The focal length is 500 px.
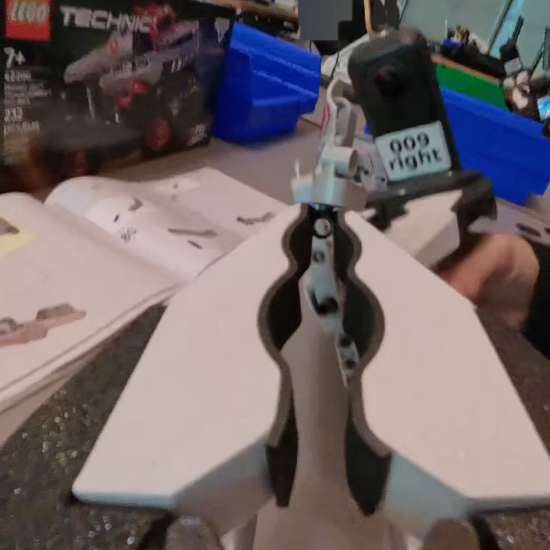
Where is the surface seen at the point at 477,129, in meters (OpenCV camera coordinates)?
(0.298, -0.211, 0.690)

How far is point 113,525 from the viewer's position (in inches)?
2.52

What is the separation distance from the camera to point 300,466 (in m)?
0.223

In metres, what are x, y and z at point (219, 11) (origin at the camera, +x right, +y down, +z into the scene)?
(-0.047, -0.244, 0.463)

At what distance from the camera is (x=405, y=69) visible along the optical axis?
0.864 ft

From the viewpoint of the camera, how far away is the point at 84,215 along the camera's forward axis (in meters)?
0.338

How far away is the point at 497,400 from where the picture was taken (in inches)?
2.93

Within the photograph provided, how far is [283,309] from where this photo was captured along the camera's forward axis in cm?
10.2

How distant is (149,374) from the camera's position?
8.5 cm

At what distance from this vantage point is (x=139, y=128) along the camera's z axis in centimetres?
43.8

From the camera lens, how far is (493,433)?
7.0cm
